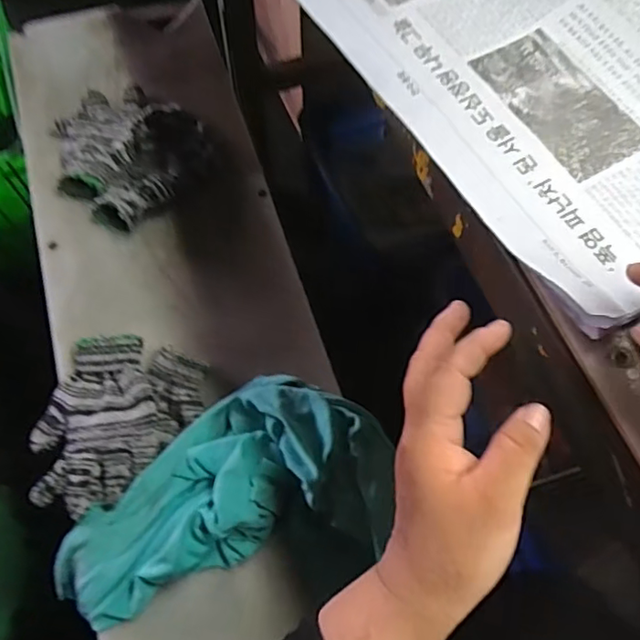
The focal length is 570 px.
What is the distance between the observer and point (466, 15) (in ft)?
1.312

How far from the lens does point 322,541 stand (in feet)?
1.834

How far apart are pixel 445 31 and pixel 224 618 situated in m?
0.552

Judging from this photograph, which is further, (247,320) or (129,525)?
(247,320)

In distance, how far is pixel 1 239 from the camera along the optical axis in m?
1.059

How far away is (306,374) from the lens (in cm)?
66.5

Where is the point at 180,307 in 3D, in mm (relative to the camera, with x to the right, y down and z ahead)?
(-172, -15, 711)

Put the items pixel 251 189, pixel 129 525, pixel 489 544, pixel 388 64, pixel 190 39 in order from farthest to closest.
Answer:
pixel 190 39 → pixel 251 189 → pixel 129 525 → pixel 388 64 → pixel 489 544

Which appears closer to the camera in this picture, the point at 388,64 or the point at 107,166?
the point at 388,64

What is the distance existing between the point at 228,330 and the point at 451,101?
415mm

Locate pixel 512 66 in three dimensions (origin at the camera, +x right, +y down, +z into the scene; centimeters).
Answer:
(12.7, -16.7, 38.0)

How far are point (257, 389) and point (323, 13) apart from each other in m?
0.365

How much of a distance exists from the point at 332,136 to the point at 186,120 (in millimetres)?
357

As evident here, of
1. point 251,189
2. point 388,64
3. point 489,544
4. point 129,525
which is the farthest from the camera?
point 251,189

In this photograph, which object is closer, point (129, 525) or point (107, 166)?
point (129, 525)

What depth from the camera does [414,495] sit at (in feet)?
0.882

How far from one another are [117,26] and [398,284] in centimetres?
58.9

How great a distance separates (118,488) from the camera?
1.938 feet

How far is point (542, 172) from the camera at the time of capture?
34.2cm

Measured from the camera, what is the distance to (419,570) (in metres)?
0.259

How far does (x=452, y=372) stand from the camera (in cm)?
28.0

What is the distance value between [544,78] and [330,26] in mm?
147

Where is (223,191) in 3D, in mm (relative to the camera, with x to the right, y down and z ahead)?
(-127, -169, 764)
